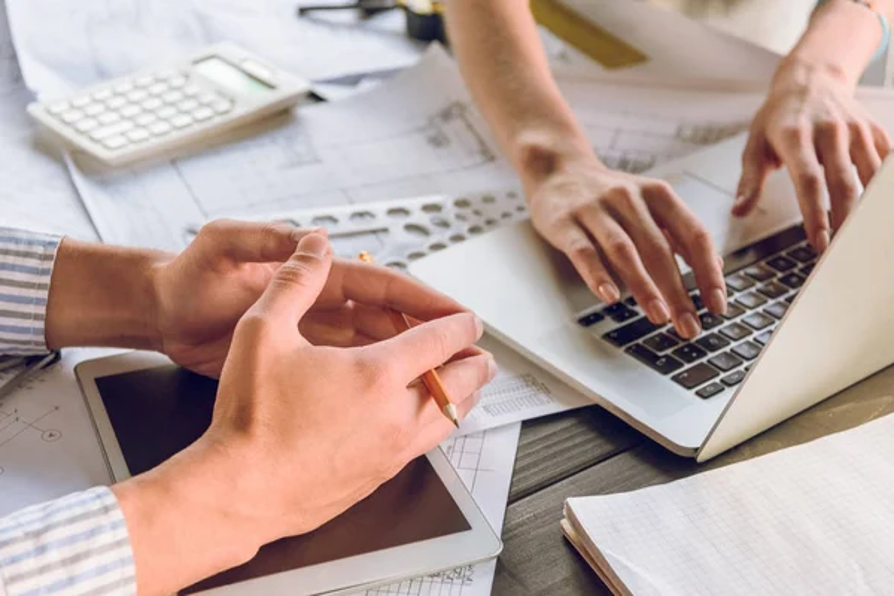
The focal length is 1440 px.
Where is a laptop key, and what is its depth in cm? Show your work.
Position in the image: (654, 359)
Opposite edges: (626, 349), (680, 368)
Size in pixels = √((680 − 626)² + (368 − 349)²) = 57 px
True size ≈ 3.6 cm
Depth = focal length × true size ÷ size in pixels = 1440 × 3.6 ÷ 57 = 90.9 cm
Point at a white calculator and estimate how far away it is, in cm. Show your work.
Position in the image: (172, 106)
Opposite edges: (52, 130), (309, 82)
Size in pixels = √((309 − 52)² + (130 − 82)²) = 261 px
True size ≈ 21.4 cm
Depth = focal length × true size ÷ size in pixels = 1440 × 21.4 ÷ 261 = 118.1 cm
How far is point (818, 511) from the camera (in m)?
0.799
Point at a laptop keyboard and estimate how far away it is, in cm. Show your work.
Position in the image: (718, 333)
Opposite edges: (632, 356), (814, 264)
Size in pixels = √((814 − 632)² + (356 − 264)²) = 204 px
True size ≈ 13.2 cm
Depth = focal length × true size ÷ size in pixels = 1440 × 13.2 ÷ 204 = 93.2 cm
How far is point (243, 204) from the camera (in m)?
1.093
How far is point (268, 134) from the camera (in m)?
1.190
